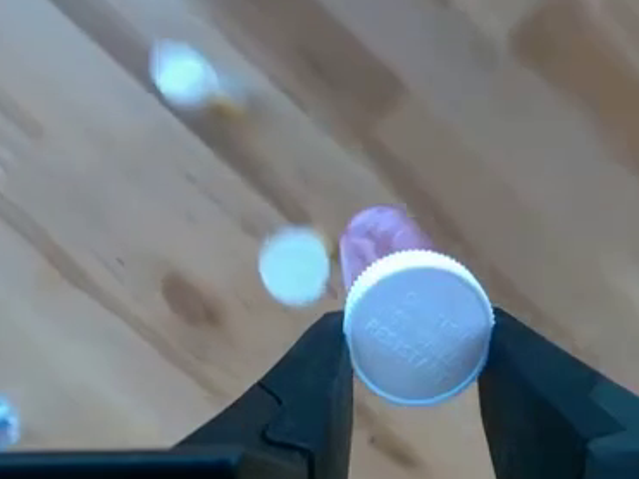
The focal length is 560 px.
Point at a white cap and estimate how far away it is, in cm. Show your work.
Position in the image: (417, 309)
Edges: (419, 250), (419, 404)
Apparent span = 404 − 250 = 154 px
Actual span ≈ 2.7 cm
Depth = focal length × actual span / apparent span = 560 × 2.7 / 154 = 9.8 cm
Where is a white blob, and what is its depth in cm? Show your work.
Position in the image: (295, 252)
Edges: (294, 228), (294, 305)
Apparent span = 305 − 228 = 77 px
Actual span ≈ 3.0 cm
Depth = focal length × actual span / apparent span = 560 × 3.0 / 77 = 21.8 cm
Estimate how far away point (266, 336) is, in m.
0.281
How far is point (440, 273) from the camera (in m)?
0.093
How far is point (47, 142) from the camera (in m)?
0.270
